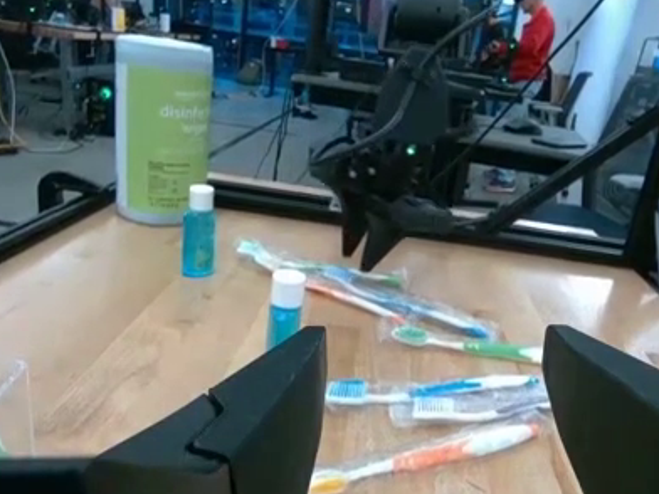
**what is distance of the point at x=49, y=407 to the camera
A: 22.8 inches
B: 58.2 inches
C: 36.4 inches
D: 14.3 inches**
D

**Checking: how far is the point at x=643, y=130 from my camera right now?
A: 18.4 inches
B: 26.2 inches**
B

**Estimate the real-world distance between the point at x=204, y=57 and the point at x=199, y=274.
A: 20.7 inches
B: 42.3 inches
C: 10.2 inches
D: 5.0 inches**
C

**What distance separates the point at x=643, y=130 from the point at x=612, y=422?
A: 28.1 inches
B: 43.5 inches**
A

